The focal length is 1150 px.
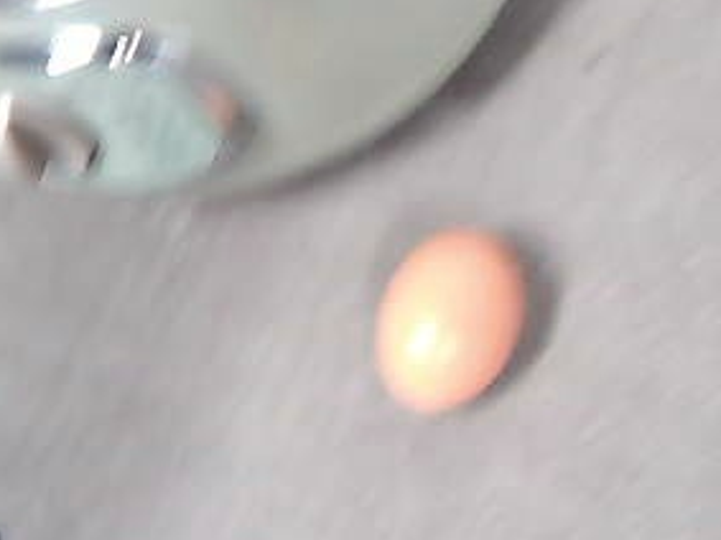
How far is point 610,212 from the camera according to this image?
1.255ft

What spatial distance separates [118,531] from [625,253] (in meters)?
0.195

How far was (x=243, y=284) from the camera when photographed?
41.5 cm

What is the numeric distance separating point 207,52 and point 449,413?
0.137m

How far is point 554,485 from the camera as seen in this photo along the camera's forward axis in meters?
0.353

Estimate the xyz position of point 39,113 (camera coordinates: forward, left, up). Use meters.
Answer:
(0.339, 0.092, 0.045)

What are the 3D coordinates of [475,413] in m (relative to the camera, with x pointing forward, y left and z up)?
(0.370, -0.037, -0.047)

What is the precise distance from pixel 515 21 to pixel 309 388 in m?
0.154

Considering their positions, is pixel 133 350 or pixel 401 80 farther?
pixel 133 350

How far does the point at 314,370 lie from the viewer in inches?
15.51

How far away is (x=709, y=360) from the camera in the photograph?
353mm

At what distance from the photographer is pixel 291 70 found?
1.133ft

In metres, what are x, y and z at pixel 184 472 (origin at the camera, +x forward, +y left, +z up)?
(0.393, 0.060, -0.070)

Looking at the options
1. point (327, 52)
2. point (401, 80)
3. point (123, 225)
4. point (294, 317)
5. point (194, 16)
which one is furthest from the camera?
point (123, 225)

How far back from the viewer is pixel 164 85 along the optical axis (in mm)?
330

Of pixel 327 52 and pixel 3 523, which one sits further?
pixel 3 523

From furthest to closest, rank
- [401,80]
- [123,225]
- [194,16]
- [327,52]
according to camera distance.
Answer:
[123,225] > [401,80] > [327,52] > [194,16]

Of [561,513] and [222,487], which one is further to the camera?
[222,487]

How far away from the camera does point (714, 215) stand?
1.218ft

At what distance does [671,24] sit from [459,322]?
14.0cm

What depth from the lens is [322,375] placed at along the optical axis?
1.287ft

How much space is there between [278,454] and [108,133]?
4.68 inches

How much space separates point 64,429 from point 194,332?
0.058 m
